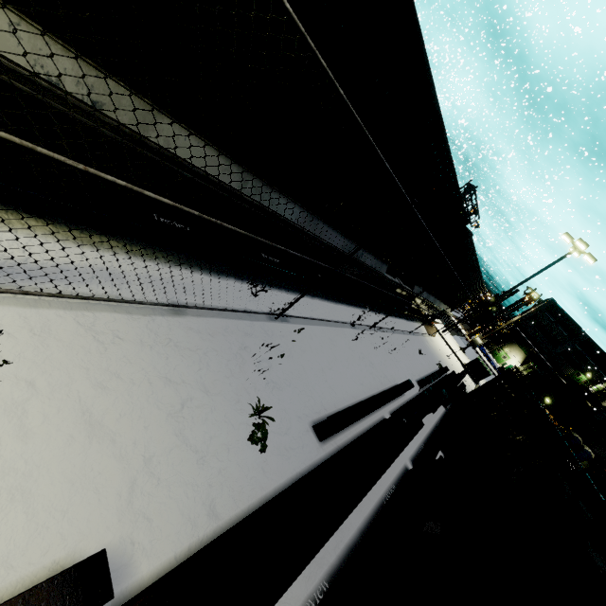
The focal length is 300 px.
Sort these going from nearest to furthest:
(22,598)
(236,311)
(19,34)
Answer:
1. (22,598)
2. (19,34)
3. (236,311)

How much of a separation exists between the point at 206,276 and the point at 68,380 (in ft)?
8.01

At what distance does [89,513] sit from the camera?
7.13ft

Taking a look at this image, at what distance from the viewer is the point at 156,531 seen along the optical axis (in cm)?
240

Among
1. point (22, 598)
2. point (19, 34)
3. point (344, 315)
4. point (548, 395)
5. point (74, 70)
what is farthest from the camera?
point (548, 395)

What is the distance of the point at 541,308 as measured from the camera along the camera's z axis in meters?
59.1

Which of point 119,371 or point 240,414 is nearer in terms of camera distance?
point 119,371

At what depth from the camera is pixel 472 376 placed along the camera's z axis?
67.4 ft

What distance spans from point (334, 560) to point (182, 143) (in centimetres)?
483

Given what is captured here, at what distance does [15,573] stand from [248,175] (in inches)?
154

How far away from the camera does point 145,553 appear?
7.41 feet

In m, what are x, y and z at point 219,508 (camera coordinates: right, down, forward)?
(-0.79, 1.95, 2.87)

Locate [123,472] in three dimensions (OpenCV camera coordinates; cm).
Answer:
(-146, 139, 247)

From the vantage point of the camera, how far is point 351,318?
29.8 ft

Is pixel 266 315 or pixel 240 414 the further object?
pixel 266 315

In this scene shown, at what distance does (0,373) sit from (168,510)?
5.54 ft

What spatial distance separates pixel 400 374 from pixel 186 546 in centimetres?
814

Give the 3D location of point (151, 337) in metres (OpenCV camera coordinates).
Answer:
(-1.74, 0.40, 3.48)

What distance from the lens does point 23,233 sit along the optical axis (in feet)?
9.50

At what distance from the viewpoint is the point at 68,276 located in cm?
306

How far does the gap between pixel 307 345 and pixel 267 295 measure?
1.30 m

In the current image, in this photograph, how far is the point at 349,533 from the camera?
3.89 meters

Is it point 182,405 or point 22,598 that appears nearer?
point 22,598
